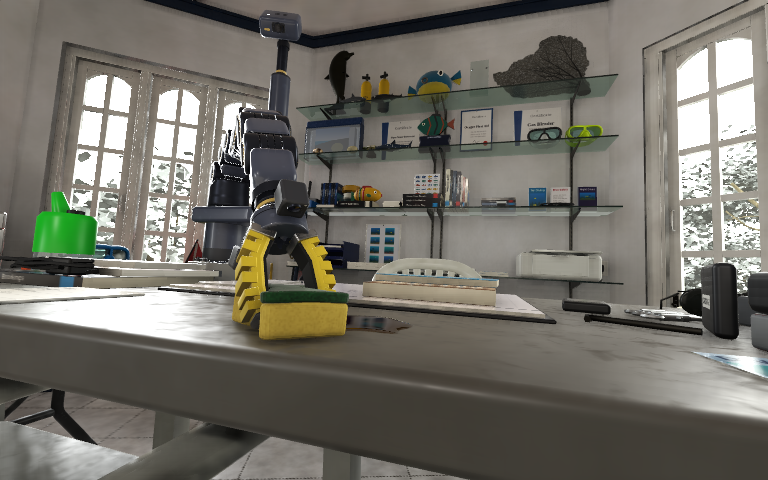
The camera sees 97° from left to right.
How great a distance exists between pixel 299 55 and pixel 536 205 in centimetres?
205.2

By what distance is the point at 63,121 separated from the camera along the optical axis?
209.4 centimetres

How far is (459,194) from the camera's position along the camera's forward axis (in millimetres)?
2014

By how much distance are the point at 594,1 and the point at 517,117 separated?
0.803 m

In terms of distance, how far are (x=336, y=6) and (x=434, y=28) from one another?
684 millimetres

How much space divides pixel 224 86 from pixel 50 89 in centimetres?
96.2

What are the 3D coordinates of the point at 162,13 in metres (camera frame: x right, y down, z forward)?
(-1.479, -1.512, 2.297)

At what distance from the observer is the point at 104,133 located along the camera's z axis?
7.219 ft

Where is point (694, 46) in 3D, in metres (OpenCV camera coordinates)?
(1.551, -0.966, 1.718)

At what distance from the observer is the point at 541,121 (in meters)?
2.118

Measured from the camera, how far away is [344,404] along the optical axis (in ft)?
0.588

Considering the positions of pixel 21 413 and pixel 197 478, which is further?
pixel 21 413

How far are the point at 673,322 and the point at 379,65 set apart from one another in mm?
2486

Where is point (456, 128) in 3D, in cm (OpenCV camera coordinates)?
(48.0, -73.8, 227.6)

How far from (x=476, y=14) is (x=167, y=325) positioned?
267.7 cm

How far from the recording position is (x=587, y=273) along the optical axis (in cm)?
171.8

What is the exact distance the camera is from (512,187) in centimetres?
213.4

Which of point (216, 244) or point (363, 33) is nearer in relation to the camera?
point (216, 244)

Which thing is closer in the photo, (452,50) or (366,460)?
(366,460)

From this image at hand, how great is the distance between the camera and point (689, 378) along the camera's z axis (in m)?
0.188

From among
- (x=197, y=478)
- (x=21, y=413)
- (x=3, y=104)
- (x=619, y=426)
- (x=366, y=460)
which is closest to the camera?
(x=619, y=426)

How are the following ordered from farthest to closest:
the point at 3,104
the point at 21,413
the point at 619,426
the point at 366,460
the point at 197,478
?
the point at 3,104, the point at 21,413, the point at 366,460, the point at 197,478, the point at 619,426

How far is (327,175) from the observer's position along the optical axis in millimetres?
2529
